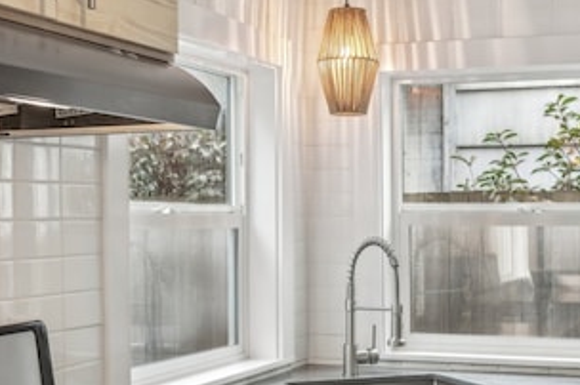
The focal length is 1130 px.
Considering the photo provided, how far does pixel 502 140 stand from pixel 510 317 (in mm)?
593

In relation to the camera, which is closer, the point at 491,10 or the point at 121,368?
the point at 121,368

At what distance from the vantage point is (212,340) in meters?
3.49

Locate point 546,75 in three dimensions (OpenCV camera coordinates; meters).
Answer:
(0.84, -0.39, 3.69)

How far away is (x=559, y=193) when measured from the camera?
3.68m

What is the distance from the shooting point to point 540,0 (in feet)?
11.8

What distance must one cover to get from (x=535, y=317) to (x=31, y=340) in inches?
74.9

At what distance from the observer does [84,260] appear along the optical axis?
2.64m

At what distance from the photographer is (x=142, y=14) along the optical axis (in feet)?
6.94

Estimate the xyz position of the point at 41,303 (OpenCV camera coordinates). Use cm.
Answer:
(-54, 24, 248)

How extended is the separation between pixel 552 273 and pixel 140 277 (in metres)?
1.41

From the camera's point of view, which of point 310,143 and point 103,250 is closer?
point 103,250

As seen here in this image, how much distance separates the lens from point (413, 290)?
386cm

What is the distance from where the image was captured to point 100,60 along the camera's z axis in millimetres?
1916

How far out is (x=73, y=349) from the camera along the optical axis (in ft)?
8.50

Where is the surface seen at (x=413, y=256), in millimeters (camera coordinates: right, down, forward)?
(422, 219, 3858)

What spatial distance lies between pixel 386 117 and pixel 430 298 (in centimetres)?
64

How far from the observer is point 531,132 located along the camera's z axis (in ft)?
12.2

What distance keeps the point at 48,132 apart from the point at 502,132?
1.90 metres

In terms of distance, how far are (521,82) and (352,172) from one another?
0.64m

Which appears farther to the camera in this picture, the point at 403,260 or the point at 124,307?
the point at 403,260
